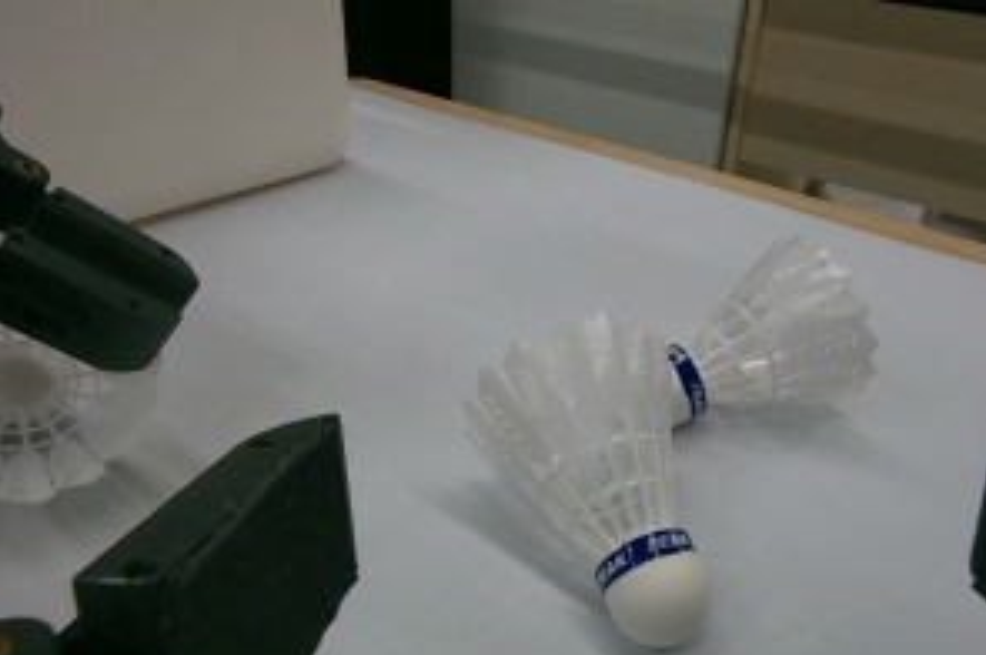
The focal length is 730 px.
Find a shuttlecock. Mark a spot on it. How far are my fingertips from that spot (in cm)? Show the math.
Where the fingertips would meet: at (654, 442), depth ≈ 11.2 cm
Shuttlecock: at (569, 409), depth ≈ 19.0 cm
Forward = object depth - fingertip depth = 19.0 - 11.2 = 7.8 cm
Right of the fingertips ≈ -1.6 cm
Down from the fingertips ≈ -0.4 cm
Total distance = √(forward² + right² + down²) = √(7.8² + (-1.6)² + (-0.4)²) = 8.0 cm
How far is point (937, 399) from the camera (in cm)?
28.1
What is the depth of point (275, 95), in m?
0.384
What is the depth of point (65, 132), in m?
0.310
